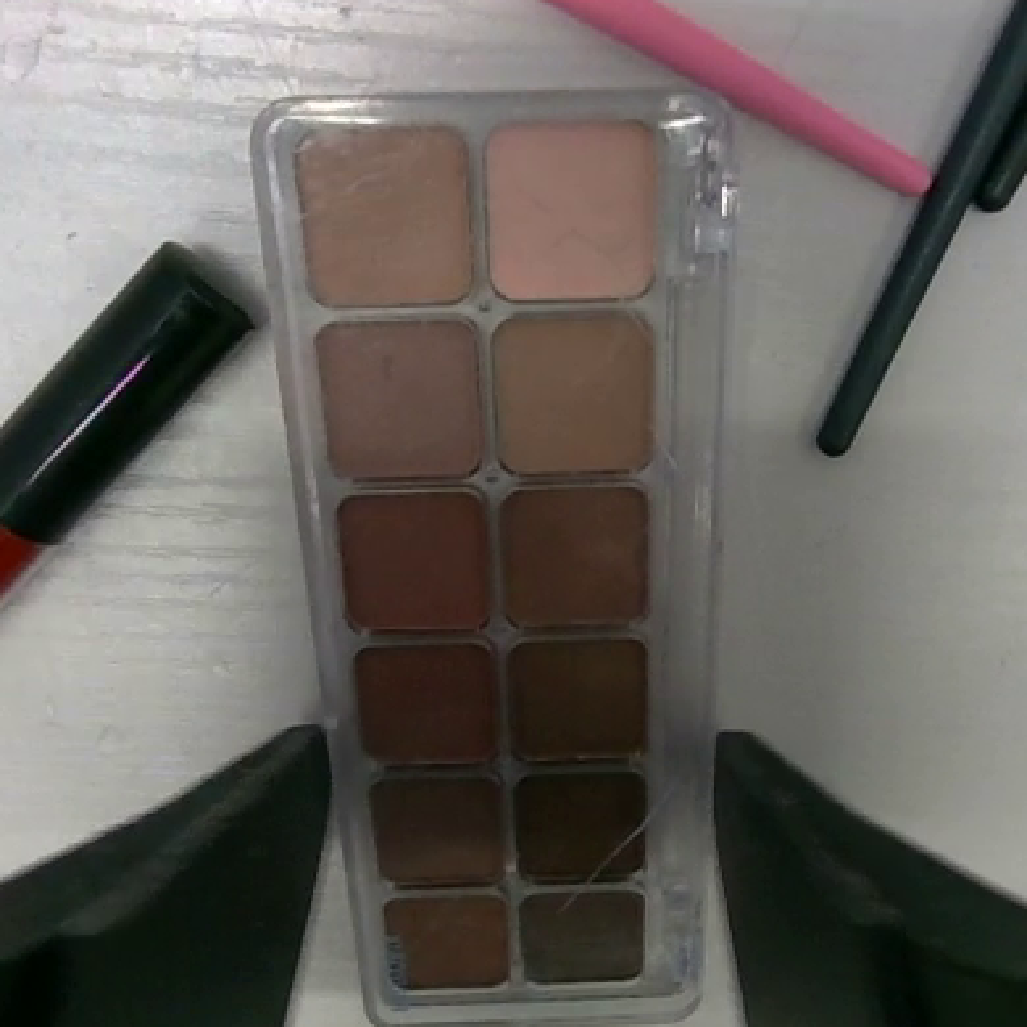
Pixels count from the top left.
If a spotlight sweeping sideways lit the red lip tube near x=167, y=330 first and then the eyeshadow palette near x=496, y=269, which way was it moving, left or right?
right
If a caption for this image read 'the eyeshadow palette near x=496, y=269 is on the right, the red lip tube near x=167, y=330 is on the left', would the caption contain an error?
no
